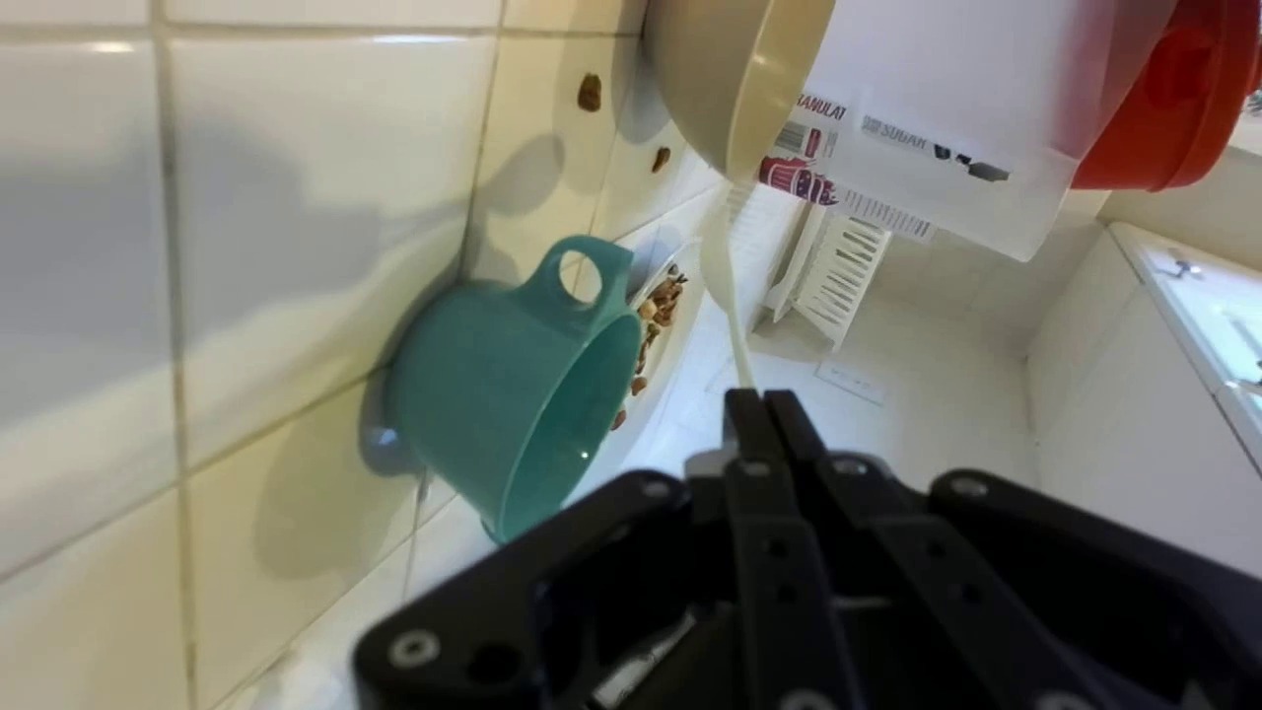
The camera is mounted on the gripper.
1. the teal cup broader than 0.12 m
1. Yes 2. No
2
